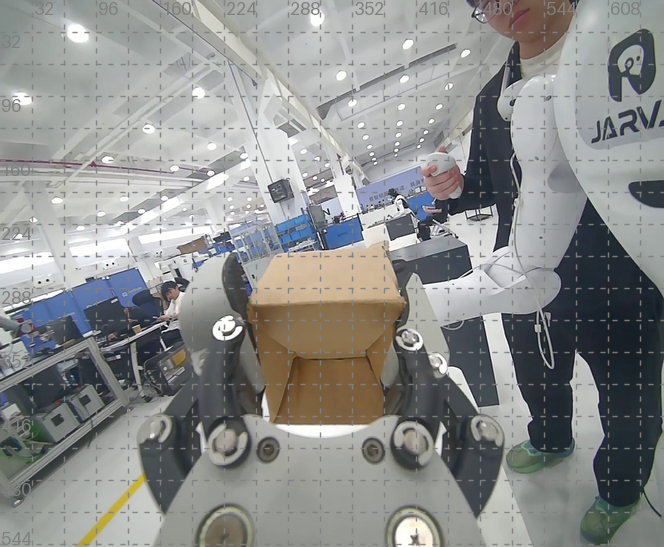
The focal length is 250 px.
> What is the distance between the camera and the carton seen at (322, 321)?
0.12 metres.
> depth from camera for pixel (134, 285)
4.69 metres.
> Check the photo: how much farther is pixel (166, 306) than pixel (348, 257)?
3.16 metres.
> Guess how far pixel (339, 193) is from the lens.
6.87 metres.
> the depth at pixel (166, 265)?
4.05 metres.
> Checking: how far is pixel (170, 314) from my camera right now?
3.08 metres.
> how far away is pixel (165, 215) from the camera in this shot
6.64 metres.
